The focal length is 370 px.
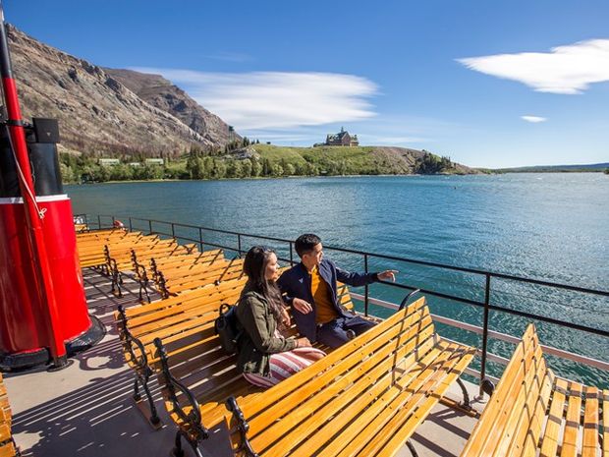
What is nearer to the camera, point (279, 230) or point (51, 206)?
point (51, 206)

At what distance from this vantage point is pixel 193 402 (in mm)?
2625

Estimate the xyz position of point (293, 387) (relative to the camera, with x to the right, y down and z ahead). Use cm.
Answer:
(-7, 105, 246)

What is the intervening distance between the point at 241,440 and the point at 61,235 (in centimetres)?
452

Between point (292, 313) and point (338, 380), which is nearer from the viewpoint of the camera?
point (338, 380)

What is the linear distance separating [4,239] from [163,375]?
3.16m

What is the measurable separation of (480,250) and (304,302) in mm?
27297

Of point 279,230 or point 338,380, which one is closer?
point 338,380

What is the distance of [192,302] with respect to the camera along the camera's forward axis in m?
4.06

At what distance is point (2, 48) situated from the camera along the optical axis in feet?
14.8

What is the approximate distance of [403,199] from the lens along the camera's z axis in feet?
236

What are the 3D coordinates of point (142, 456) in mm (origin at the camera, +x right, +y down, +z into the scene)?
(-1503, 2119, 3457)

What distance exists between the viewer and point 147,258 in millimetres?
8211

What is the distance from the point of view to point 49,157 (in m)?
5.06

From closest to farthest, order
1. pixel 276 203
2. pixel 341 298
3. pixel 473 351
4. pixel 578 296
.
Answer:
pixel 473 351 < pixel 341 298 < pixel 578 296 < pixel 276 203

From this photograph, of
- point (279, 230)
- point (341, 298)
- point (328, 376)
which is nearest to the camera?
point (328, 376)

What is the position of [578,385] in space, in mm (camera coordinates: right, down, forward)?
(2440, 1402, 3316)

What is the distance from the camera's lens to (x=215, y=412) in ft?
9.64

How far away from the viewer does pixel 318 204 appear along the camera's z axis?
6219cm

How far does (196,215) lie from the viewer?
51.8 meters

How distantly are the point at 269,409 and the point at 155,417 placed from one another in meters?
2.31

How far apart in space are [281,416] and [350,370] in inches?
31.3

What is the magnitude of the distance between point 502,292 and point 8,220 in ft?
61.8
